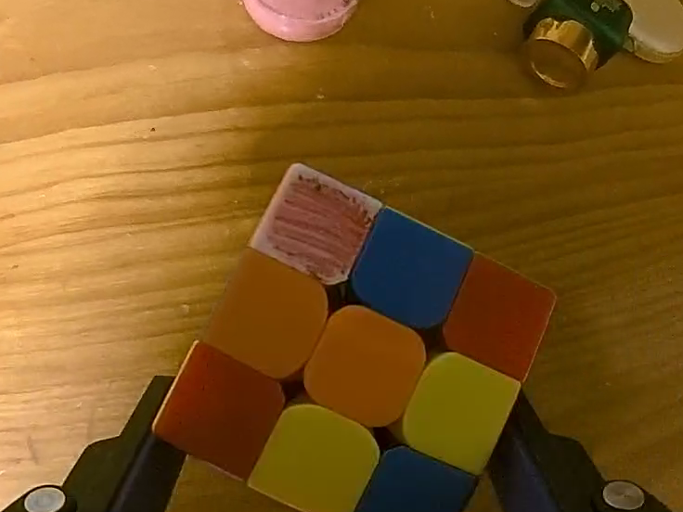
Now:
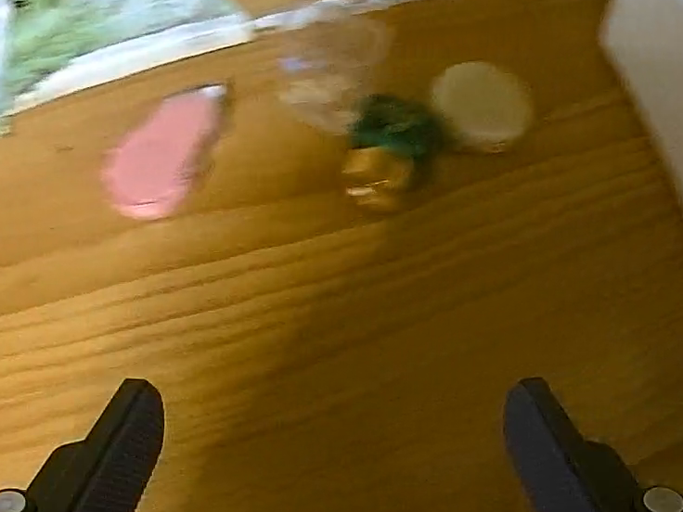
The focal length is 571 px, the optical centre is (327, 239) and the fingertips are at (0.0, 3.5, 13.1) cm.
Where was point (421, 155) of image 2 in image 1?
[613, 42]
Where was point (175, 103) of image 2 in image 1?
out of view
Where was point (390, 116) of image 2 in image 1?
out of view
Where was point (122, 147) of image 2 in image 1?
out of view
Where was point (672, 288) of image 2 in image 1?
out of view
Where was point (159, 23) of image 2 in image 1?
out of view
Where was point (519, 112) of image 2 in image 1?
[681, 30]
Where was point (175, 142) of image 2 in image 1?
out of view
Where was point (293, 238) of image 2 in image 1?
[455, 96]
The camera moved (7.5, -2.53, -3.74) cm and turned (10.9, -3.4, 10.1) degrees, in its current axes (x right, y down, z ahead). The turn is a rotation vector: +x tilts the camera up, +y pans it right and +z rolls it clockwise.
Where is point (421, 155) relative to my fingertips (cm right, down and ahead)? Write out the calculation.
Same point in image 1: (613, 42)
Lens distortion: too large to triangulate
Estimated depth: about 24.6 cm
Right of the camera = (x - centre x) * depth / focal length = (421 - 327) * 24.6 / 571 = 4.0 cm
Down from the camera = (y - centre y) * depth / focal length = (155 - 239) * 24.6 / 571 = -3.6 cm
From the fingertips = (right, down, depth) - fingertips = (4.0, -3.6, 24.6) - (0.0, 3.5, 13.1) = (4.0, -7.1, 11.5) cm
Between the fingers? no
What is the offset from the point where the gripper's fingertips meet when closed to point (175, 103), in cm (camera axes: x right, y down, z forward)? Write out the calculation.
Same point in image 1: out of view, so can't triangulate
Estimated depth: about 27.8 cm
Right of the camera: about -7.7 cm
Down from the camera: about -6.9 cm
From the fingertips = (right, down, depth) - fingertips = (-7.7, -6.9, 27.8) - (0.0, 3.5, 13.1) = (-7.7, -10.4, 14.7) cm
Between the fingers? no
